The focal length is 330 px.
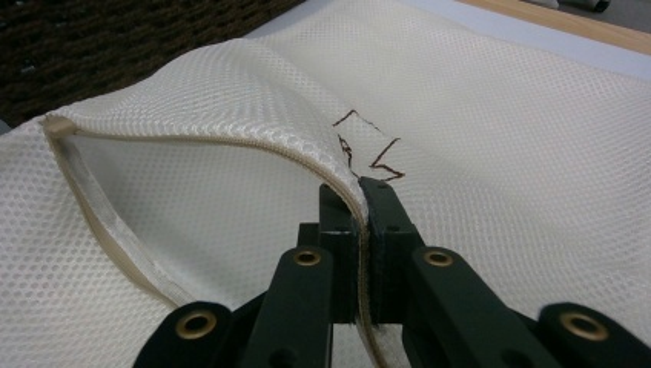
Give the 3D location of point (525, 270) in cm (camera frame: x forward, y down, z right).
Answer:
(14.6, 3.8, 8.8)

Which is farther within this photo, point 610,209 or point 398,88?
point 398,88

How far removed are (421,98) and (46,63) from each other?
0.236 meters

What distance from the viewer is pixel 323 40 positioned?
28.2 cm

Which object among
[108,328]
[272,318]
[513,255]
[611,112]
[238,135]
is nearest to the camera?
[272,318]

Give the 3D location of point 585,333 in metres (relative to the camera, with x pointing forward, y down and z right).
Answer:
(0.053, 0.024, 0.041)

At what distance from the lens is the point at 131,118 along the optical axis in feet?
0.340

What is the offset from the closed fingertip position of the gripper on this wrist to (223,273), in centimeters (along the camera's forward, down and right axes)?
(3.9, 3.5, -5.5)

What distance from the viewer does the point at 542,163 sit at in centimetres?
19.8

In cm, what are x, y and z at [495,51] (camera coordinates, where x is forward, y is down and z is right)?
(26.7, -10.7, 13.7)

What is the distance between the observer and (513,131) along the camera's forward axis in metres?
0.216

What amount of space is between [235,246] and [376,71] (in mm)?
172

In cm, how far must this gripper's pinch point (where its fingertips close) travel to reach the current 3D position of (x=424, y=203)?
7.8

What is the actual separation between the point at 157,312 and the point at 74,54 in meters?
0.174

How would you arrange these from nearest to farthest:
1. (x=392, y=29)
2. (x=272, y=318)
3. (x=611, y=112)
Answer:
(x=272, y=318) → (x=611, y=112) → (x=392, y=29)

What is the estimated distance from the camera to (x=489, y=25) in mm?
308

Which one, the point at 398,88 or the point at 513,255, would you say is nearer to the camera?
the point at 513,255

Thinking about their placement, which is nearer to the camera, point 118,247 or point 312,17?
point 118,247

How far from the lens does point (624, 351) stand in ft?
0.164

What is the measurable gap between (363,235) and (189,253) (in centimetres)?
10.4

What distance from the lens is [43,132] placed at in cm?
10.7

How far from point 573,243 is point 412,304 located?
13.9 centimetres

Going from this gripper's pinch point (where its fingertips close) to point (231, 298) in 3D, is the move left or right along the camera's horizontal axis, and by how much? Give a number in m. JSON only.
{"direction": "left", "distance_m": 0.049}

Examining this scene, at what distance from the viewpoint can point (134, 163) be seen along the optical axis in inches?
6.13

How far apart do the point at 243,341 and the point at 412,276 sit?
0.115 feet

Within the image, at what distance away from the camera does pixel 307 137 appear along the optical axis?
8.9 cm

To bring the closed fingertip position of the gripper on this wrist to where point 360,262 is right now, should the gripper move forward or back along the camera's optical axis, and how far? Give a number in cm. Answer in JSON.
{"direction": "back", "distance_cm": 2.8}
